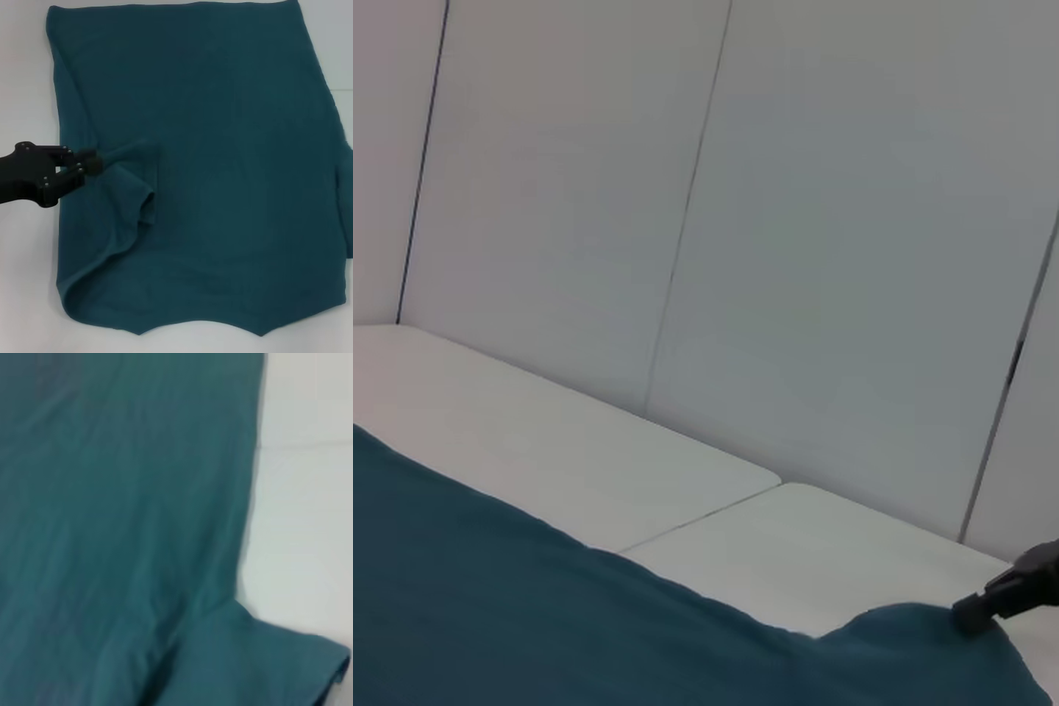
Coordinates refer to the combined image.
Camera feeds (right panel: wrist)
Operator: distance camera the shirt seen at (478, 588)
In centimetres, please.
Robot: 55.9 cm
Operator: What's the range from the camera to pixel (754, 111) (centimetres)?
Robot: 93.1 cm
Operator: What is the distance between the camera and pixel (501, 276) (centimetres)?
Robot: 109.6 cm
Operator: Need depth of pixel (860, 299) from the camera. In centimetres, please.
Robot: 89.2 cm
